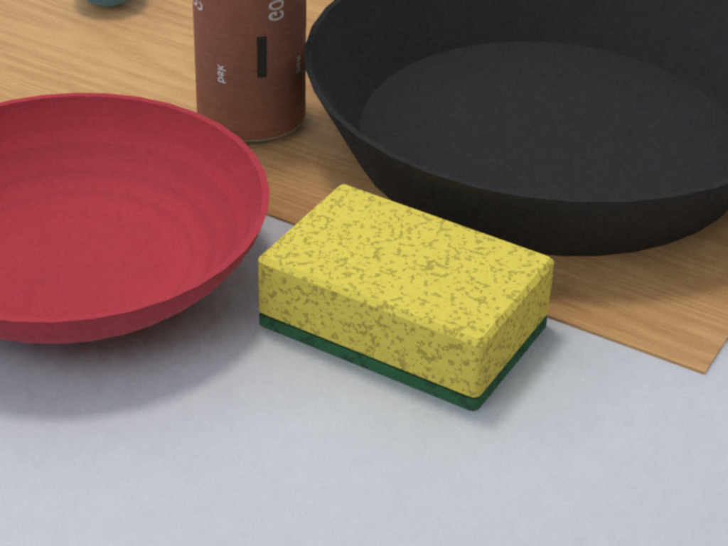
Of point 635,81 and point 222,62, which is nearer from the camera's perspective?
point 222,62

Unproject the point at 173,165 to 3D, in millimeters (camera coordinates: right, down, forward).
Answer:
(-86, -49, 711)

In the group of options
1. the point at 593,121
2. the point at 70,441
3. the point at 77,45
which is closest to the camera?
the point at 70,441

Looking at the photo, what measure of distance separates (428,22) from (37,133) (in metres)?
0.222

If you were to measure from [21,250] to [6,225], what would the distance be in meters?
0.020

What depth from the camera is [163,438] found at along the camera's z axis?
59.5 cm

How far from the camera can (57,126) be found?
28.30 inches

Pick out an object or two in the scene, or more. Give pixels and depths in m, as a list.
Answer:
- sponge (406, 295): 0.612 m

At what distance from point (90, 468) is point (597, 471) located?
18.7 centimetres

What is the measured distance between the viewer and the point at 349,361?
2.074 feet

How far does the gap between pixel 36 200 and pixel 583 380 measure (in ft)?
0.847

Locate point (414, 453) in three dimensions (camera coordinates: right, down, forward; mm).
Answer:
(19, 68, 592)

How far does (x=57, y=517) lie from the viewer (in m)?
0.560

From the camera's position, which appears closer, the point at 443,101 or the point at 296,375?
the point at 296,375

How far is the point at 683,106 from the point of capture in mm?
792

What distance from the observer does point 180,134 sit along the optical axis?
0.712 metres

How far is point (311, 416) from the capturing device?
607 millimetres

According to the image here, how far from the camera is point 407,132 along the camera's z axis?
0.765m
